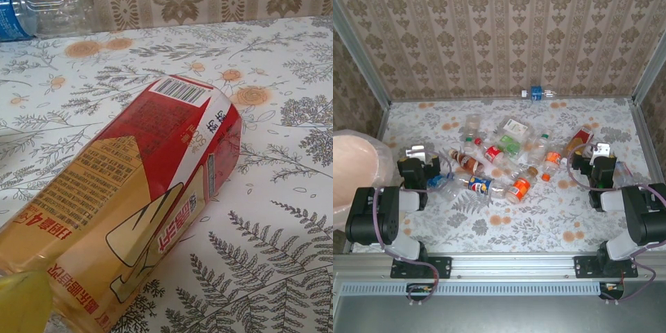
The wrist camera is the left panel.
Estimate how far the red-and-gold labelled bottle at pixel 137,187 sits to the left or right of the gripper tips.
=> Left: 30 mm.
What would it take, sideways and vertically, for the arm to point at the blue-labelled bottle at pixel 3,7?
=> Left: 211 mm, up: 79 mm.
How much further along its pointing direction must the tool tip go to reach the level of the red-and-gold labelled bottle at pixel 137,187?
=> Approximately 53 mm.
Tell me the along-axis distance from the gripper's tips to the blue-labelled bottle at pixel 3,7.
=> Approximately 301 mm.
